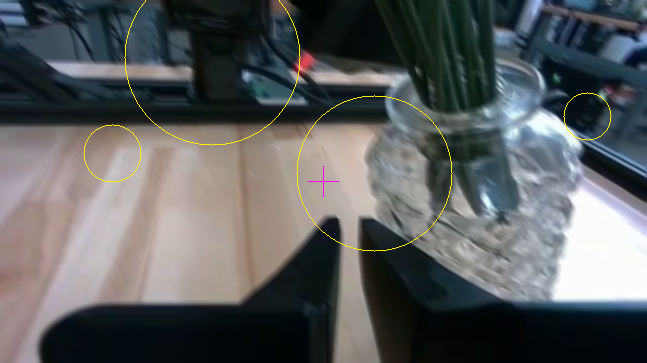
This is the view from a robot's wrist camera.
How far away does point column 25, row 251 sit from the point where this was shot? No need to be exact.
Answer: 187 millimetres
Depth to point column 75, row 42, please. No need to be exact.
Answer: 1281 millimetres
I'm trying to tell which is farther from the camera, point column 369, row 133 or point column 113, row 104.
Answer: Point column 369, row 133
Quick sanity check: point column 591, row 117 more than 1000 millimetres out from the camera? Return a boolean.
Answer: True
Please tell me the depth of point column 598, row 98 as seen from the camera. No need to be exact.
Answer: 2320 millimetres
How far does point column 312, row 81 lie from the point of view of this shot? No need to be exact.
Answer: 368 millimetres
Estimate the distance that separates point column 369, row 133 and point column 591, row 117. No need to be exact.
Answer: 2807 millimetres
